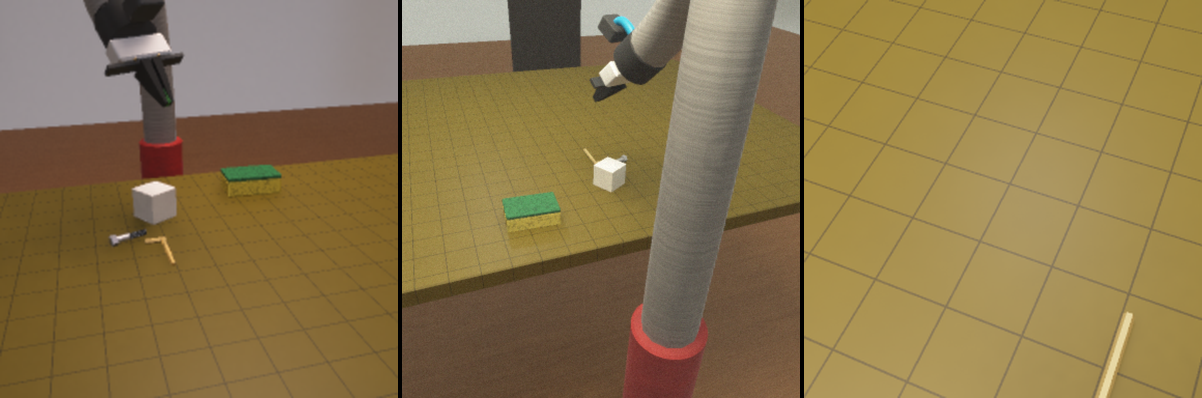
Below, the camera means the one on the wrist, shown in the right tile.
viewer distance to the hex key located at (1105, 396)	25 centimeters
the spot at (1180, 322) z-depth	27 centimeters
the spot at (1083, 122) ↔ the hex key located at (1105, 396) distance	17 centimeters
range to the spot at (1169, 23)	40 centimeters
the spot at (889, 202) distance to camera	32 centimeters
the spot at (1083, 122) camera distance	35 centimeters
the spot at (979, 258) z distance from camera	30 centimeters
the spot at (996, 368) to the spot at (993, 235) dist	8 centimeters
